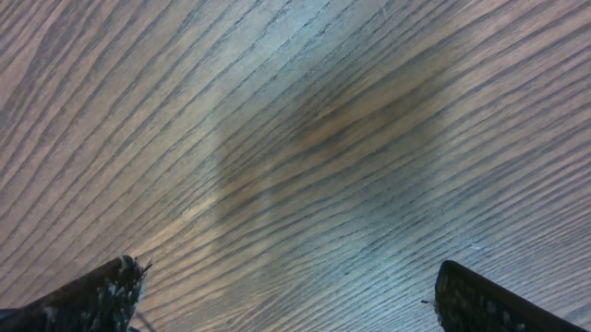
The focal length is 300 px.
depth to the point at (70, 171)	17.7 cm.
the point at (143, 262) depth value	18.8 cm.
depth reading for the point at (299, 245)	17.0 cm.
